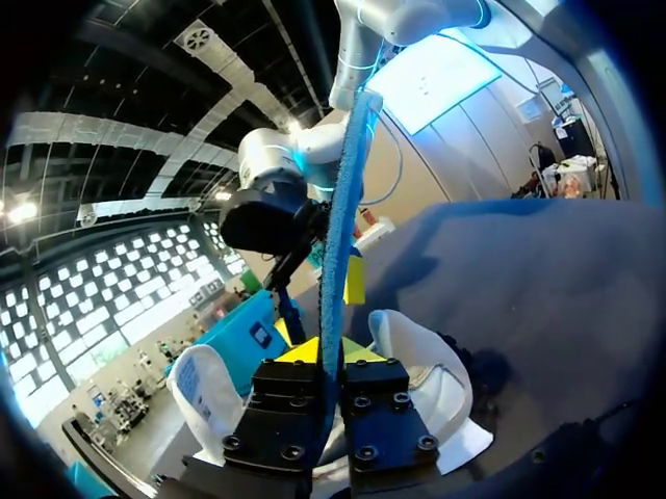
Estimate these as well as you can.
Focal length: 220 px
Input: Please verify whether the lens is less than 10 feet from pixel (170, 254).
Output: no
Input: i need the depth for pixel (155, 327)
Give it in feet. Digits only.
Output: 17
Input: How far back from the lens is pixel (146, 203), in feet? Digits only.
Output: 18
